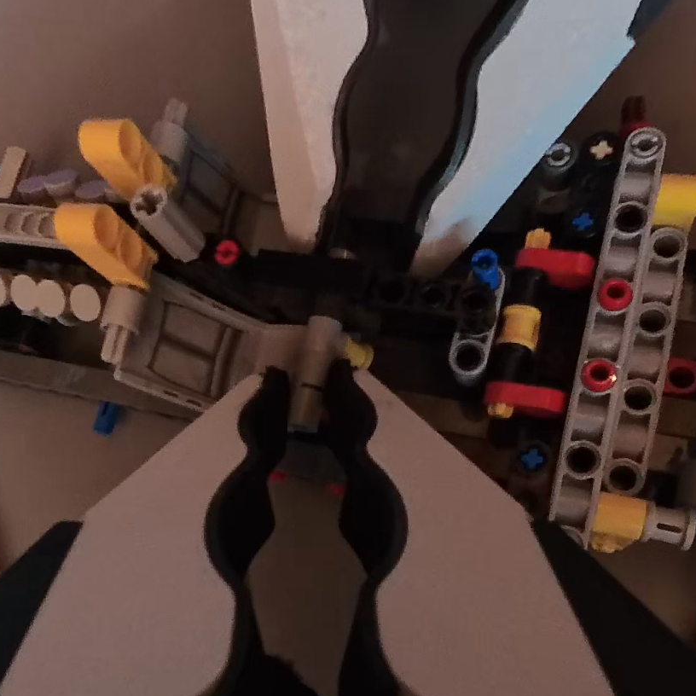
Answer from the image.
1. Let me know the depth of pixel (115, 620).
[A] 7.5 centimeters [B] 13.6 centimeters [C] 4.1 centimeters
A
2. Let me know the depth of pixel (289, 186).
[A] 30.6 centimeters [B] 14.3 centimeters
B
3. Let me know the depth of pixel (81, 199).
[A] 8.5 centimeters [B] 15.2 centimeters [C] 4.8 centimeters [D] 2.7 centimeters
B
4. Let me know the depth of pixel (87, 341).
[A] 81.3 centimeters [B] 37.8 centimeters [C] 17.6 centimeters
C
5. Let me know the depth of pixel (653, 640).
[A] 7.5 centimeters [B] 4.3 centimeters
A
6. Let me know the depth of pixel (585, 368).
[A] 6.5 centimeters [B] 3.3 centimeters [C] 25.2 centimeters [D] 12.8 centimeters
D
